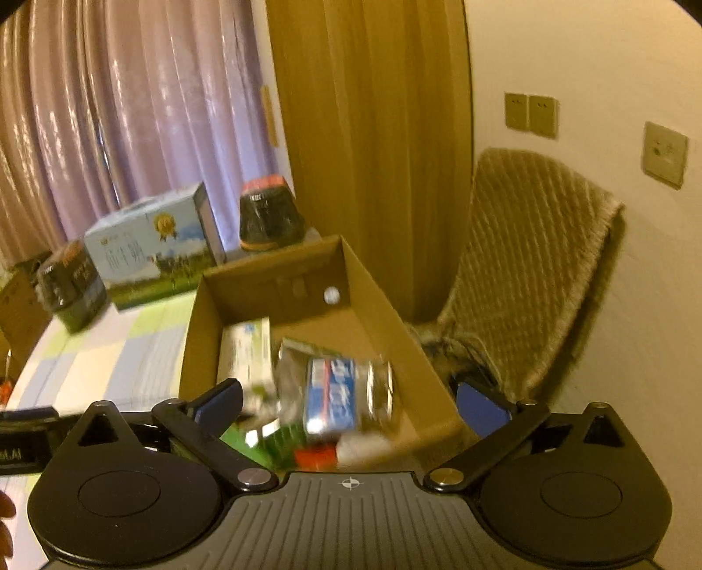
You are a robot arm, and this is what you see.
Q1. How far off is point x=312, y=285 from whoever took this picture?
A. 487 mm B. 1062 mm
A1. A

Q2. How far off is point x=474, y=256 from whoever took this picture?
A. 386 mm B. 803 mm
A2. B

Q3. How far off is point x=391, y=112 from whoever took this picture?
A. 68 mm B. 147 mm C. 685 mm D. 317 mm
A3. C

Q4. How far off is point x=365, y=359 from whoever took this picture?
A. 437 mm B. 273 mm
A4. A

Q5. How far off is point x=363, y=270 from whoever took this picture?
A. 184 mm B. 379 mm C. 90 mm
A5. B

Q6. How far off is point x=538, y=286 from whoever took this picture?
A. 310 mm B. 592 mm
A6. B

